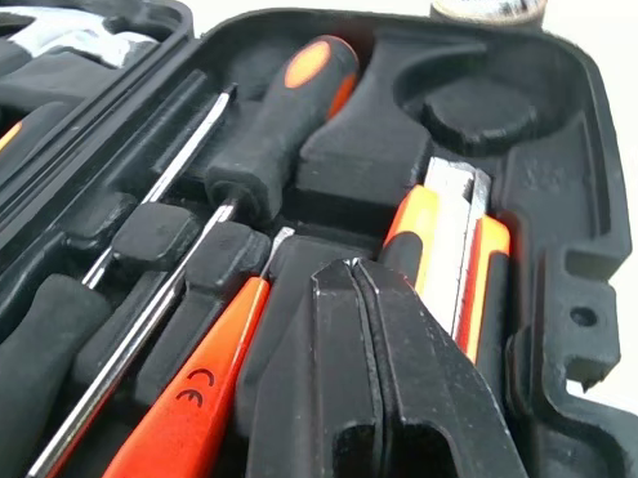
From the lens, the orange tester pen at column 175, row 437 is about 9.5 centimeters away.
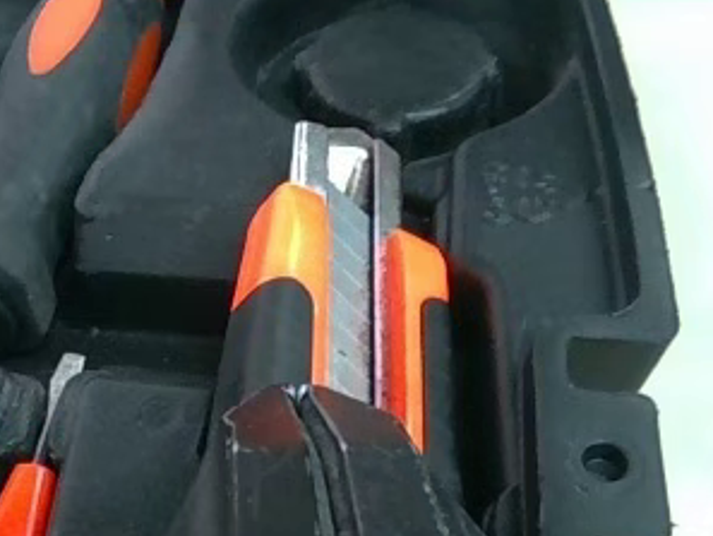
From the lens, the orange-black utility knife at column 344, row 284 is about 12.4 centimeters away.
